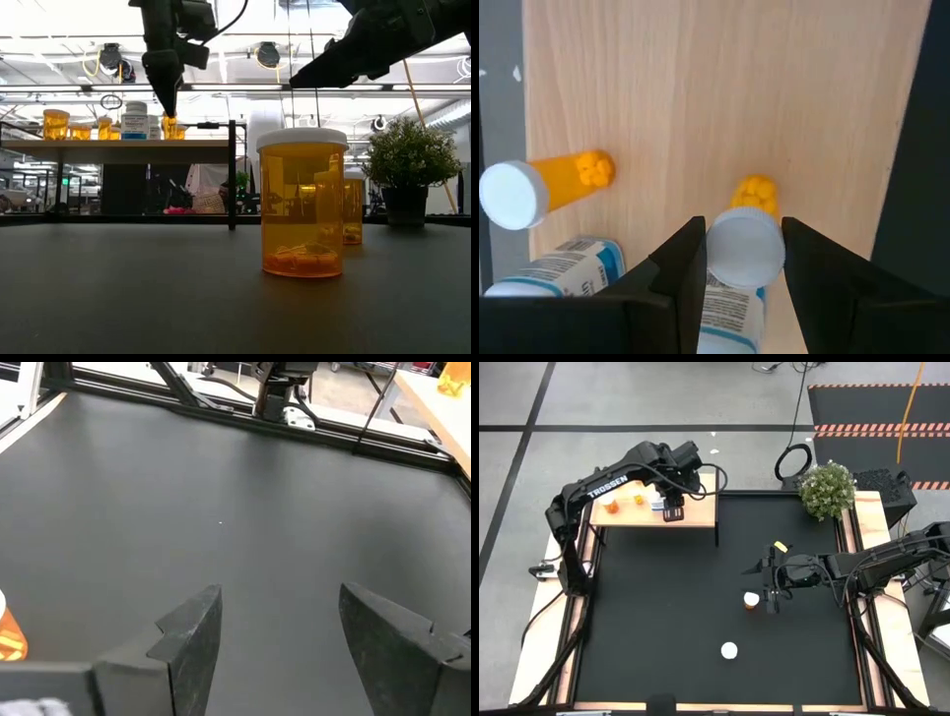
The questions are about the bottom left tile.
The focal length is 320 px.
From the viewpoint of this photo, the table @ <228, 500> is 41.3 centimetres away.
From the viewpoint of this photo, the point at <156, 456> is 45.4 centimetres away.
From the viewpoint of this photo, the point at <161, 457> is 45.2 centimetres away.
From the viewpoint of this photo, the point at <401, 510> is 46.4 centimetres away.
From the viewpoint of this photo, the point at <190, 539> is 35.5 centimetres away.
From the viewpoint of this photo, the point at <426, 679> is 6.0 centimetres away.
